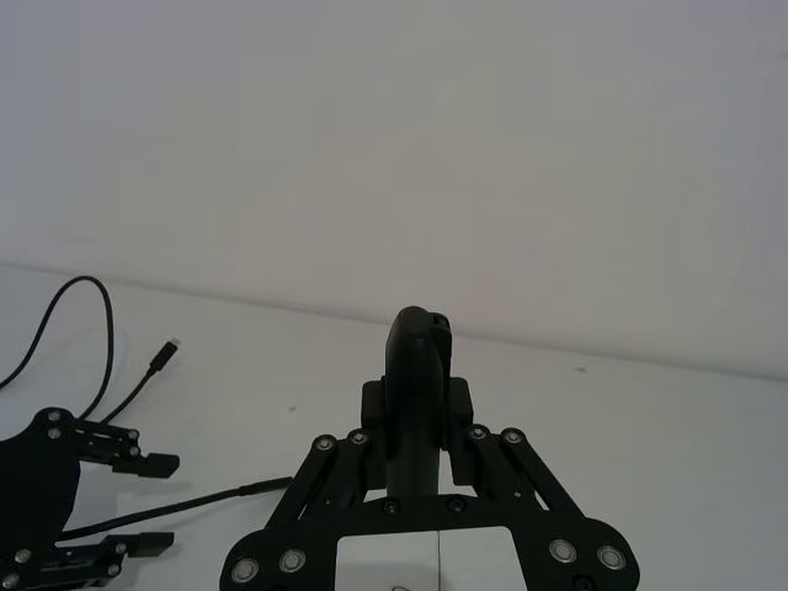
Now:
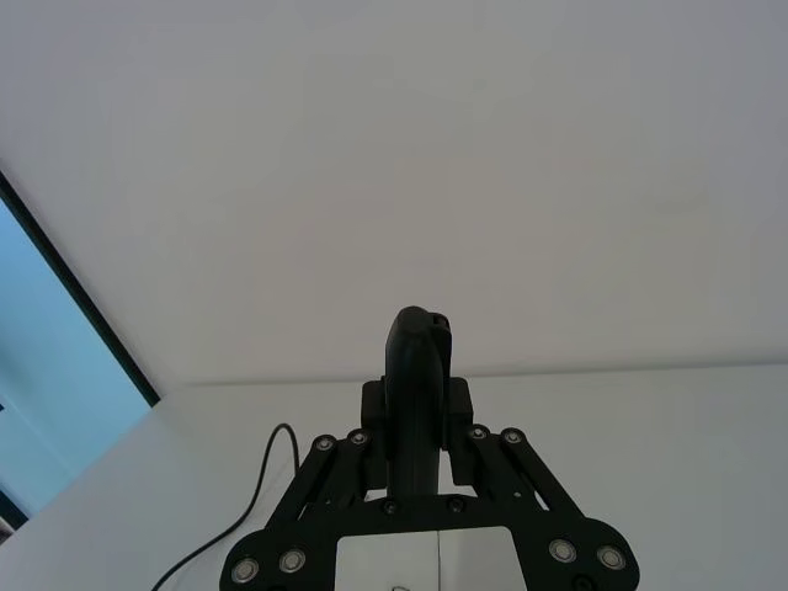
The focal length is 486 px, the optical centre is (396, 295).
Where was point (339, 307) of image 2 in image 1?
[209, 207]
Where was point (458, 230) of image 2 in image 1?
[350, 159]
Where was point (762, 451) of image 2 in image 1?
[546, 403]
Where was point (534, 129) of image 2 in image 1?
[443, 82]
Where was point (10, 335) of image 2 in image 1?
out of view
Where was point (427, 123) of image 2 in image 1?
[352, 43]
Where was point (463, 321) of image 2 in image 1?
[329, 254]
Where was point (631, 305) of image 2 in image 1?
[479, 274]
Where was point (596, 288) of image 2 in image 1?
[455, 250]
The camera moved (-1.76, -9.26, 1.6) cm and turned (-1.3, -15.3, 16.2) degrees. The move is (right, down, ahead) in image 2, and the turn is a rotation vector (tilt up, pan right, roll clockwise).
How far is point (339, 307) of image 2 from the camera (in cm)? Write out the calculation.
Match in image 1: (209, 207)
Lens distortion: small
Without the rotation = (209, 207) rotated by (1.3, 15.3, -16.2) degrees = (328, 237)
Disparity in y = 237 - 307 = -70 px
Pixels from centre = 237 - 295 = -58 px
Depth = (focal length × move down - pixels from centre × move ahead) / disparity = (486 × (-9.26) - (-58) × 1.6) / (-70) = (-4500.36 - (-92.8)) / (-70) = -4407.56 / (-70) = 63.0 cm
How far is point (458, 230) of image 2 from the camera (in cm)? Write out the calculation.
Match in image 1: (350, 159)
Lens distortion: small
Without the rotation = (350, 159) rotated by (1.3, 15.3, -16.2) degrees = (441, 147)
Disparity in y = 147 - 230 = -83 px
Pixels from centre = 147 - 295 = -148 px
Depth = (focal length × move down - pixels from centre × move ahead) / disparity = (486 × (-9.26) - (-148) × 1.6) / (-83) = (-4500.36 - (-236.8)) / (-83) = -4263.56 / (-83) = 51.4 cm
